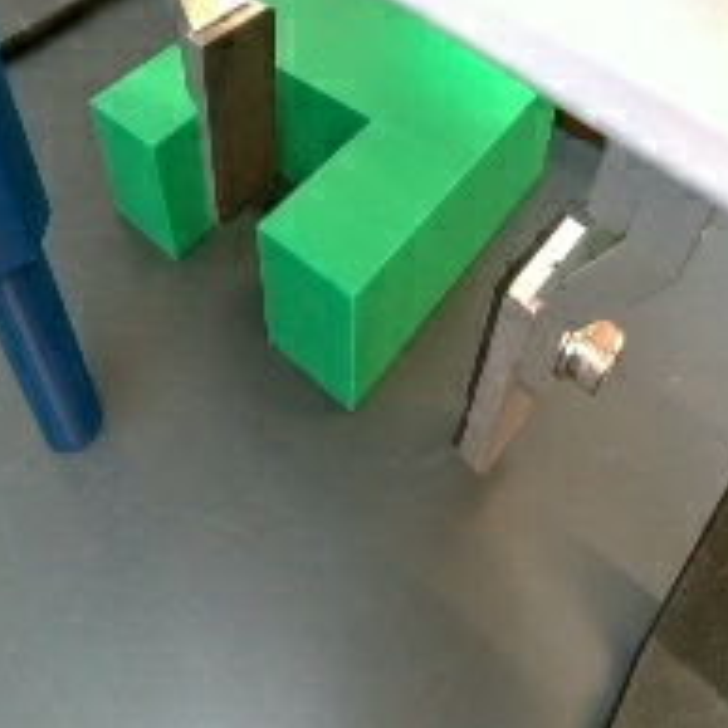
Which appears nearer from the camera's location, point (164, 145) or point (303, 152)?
point (164, 145)

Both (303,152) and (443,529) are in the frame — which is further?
(303,152)

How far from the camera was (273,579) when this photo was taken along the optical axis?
12.6 centimetres

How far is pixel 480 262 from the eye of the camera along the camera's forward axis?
182 millimetres

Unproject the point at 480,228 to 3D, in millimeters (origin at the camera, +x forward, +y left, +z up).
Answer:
(177, -33, 29)

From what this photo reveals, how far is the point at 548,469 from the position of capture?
144 mm

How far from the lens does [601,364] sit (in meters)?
0.119

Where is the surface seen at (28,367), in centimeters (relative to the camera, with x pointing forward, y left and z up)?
(12.3, 7.3, 0.0)

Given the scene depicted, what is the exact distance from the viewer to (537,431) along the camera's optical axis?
150 mm

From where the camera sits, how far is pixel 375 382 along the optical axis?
0.511 ft

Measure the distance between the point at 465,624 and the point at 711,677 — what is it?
0.146 ft

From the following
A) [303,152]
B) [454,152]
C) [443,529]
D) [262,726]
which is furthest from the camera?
[303,152]

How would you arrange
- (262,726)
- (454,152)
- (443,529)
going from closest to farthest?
(262,726), (443,529), (454,152)

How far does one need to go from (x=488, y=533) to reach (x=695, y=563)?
0.040 metres

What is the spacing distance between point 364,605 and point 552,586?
0.041m

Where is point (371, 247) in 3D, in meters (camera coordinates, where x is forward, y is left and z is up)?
(0.138, -0.001, 0.020)

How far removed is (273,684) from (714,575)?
0.084m

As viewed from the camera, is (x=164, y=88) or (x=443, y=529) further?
(x=164, y=88)

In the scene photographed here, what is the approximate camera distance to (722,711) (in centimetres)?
10.9

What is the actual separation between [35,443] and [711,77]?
14.6 cm

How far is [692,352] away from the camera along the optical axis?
0.165 m

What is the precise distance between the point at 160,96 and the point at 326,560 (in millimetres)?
112

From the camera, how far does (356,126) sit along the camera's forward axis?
170 millimetres
